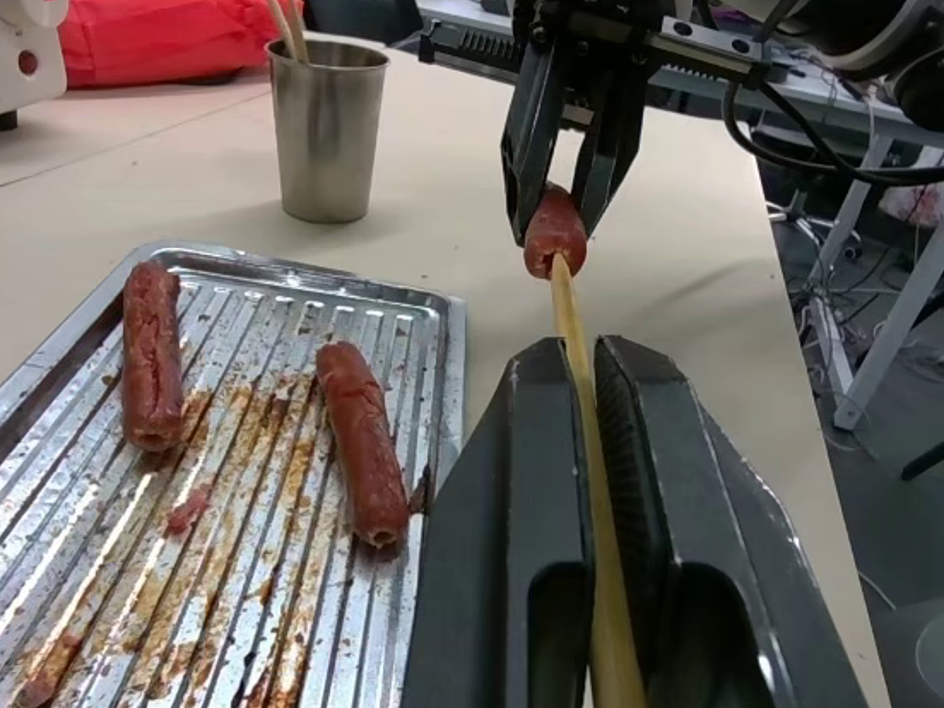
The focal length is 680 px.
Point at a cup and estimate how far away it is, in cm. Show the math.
Pixel: (329, 130)
Edges: (328, 41), (328, 221)
Size in the image = 221 - 41 = 180 px
Physical size ≈ 10.4 cm
Depth = focal length * physical size / size in the image = 680 * 10.4 / 180 = 39.3 cm
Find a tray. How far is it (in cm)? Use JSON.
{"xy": [433, 354], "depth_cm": 28.0}
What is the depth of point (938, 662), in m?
0.333
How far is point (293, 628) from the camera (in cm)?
17.3
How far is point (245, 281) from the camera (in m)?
0.302
